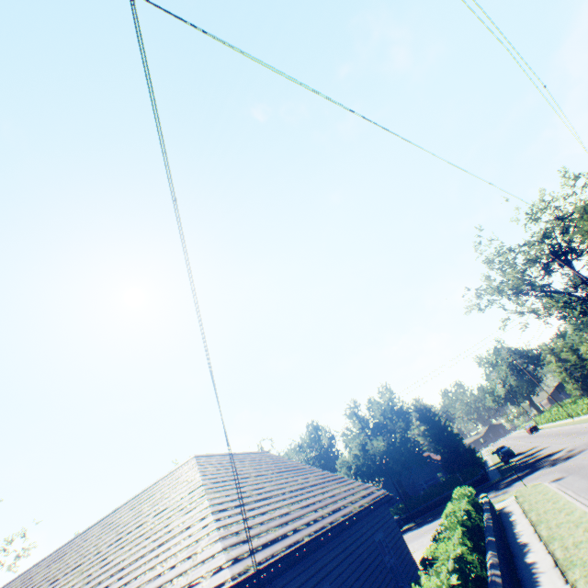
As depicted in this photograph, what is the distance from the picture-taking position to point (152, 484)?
1300cm

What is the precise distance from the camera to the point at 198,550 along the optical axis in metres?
6.25

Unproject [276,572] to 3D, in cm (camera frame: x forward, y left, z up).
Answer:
(541, 33, -513)

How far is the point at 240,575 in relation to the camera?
5.05 metres

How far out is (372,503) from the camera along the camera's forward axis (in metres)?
11.2

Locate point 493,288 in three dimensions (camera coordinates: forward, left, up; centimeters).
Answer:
(3888, -2642, 67)

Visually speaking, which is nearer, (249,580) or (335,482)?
(249,580)

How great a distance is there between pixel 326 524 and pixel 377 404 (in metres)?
34.5

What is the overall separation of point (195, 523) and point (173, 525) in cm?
125

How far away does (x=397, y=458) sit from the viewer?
117 feet

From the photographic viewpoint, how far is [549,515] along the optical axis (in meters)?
12.4

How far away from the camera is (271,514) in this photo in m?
7.99

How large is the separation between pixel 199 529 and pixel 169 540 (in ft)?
4.24

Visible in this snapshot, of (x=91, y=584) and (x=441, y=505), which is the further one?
(x=441, y=505)

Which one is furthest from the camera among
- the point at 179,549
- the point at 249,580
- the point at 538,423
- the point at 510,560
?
the point at 538,423

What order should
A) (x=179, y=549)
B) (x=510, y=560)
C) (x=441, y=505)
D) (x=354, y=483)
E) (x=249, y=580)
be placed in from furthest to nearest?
(x=441, y=505) → (x=354, y=483) → (x=510, y=560) → (x=179, y=549) → (x=249, y=580)

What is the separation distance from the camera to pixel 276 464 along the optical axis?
1407 cm

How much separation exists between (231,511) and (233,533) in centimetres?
124

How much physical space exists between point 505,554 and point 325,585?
28.5 ft

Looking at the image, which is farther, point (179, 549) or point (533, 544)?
point (533, 544)

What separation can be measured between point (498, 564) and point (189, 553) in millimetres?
8801

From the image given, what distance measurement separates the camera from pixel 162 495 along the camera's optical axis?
1088cm

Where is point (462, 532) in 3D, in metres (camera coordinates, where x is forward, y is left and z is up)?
(10.62, -6.09, -8.62)
